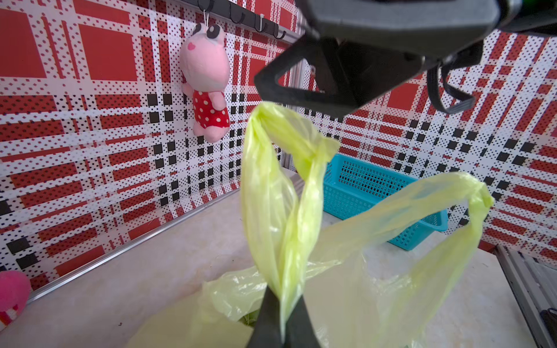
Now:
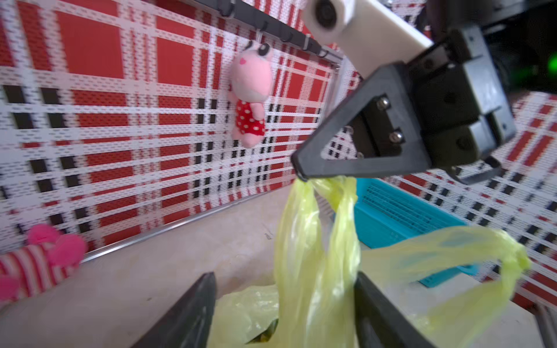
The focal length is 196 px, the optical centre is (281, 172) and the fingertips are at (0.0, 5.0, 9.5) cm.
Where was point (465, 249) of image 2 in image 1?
[433, 198]
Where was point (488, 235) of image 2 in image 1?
[453, 179]
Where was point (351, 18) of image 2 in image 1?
out of view
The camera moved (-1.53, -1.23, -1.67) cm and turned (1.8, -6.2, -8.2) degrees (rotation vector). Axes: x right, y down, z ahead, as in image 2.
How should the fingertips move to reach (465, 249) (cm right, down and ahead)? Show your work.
Same point in image 1: (433, 198)
Lens distortion: small, but non-square pixels can throw off triangulation
Depth by eye ≈ 13.0 cm
Right of the camera ≈ 12.2 cm
Down from the camera ≈ 4.9 cm
Offset = (right, down, depth) - fingertips = (12.2, 4.9, 13.0) - (0.0, 5.0, 9.5) = (12.2, -0.1, 3.5) cm
Would the fingertips close on that exact spot? no
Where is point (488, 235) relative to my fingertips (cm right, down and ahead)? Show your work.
Same point in image 1: (453, 179)
Lens distortion: small, but non-square pixels can throw off triangulation
Depth by eye ≈ 12.8 cm
Right of the camera ≈ 13.6 cm
Down from the camera ≈ 3.9 cm
Offset = (right, down, depth) - fingertips = (13.6, 3.9, 12.8) - (0.0, 5.0, 9.5) = (13.6, -1.1, 3.3) cm
Would the fingertips close on that exact spot? no
